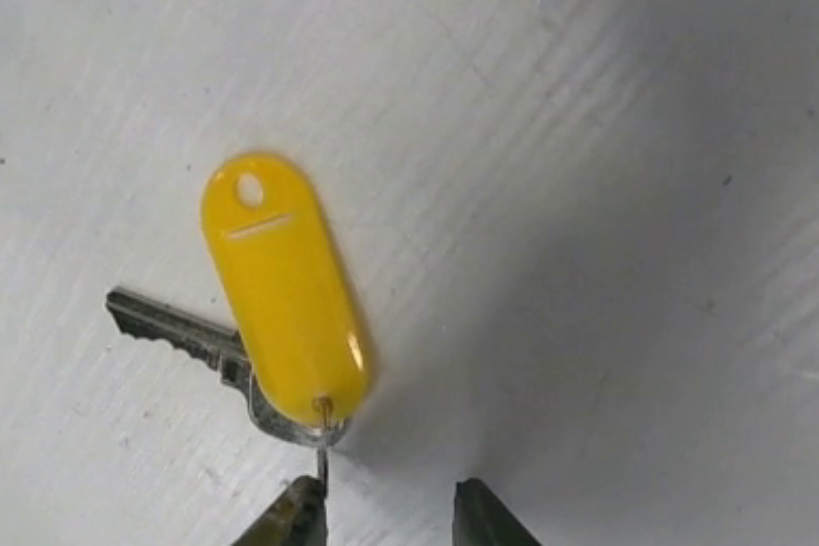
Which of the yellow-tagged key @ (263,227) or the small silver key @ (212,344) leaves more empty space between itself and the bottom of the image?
the yellow-tagged key
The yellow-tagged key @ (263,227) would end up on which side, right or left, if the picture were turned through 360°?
left
